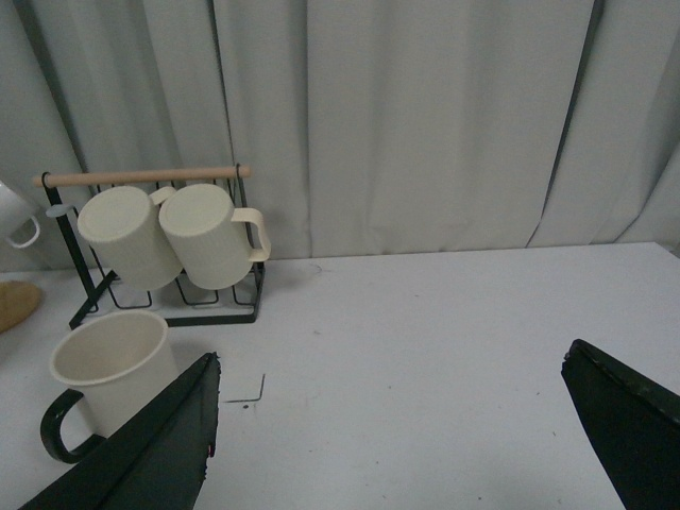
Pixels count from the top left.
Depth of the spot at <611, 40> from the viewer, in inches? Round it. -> 18 in
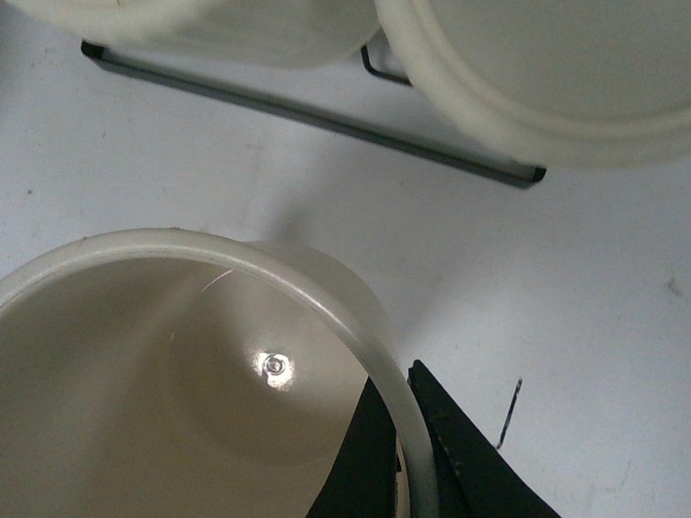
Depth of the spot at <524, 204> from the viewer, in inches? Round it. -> 8 in
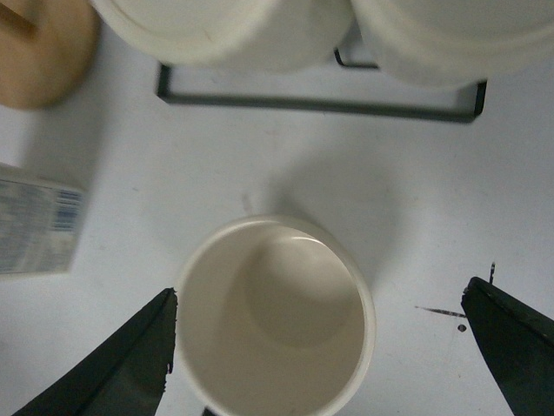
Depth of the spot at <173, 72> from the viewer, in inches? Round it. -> 10 in
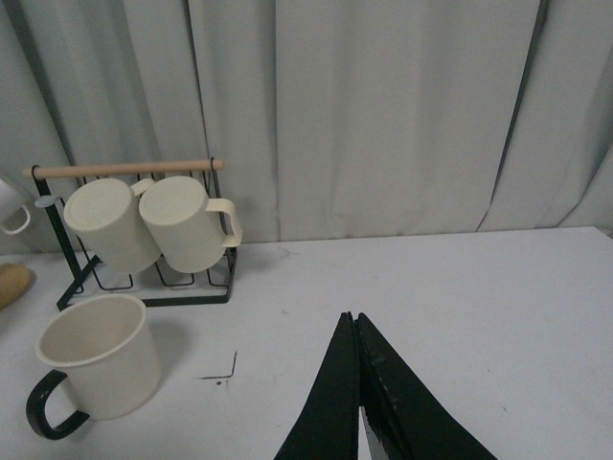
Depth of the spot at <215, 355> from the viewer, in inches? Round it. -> 17 in
